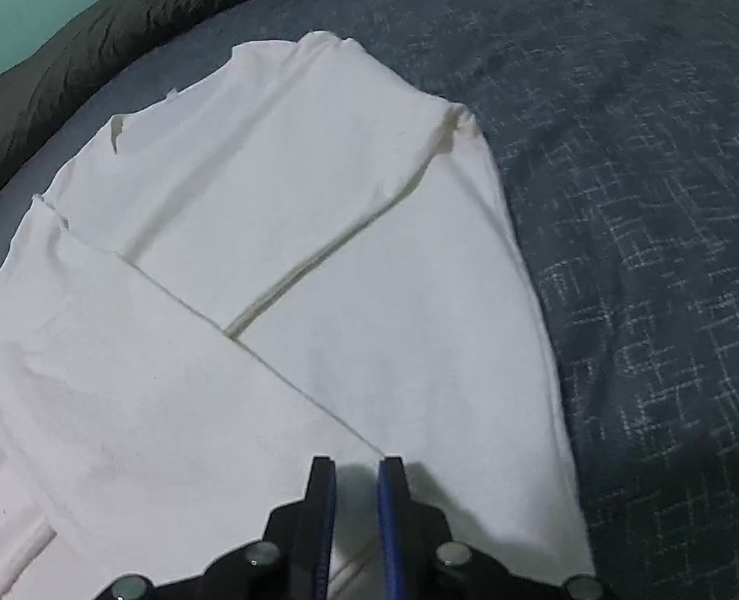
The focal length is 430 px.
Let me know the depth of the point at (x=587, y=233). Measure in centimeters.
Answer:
Its depth is about 14.4 cm.
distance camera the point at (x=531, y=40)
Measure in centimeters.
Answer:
Its depth is about 22.7 cm.
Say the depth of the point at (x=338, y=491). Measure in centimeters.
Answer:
Maybe 12.3 cm.
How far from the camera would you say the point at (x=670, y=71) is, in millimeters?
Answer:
175 mm.
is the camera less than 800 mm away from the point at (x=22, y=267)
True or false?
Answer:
True
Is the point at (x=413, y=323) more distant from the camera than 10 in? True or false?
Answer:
False
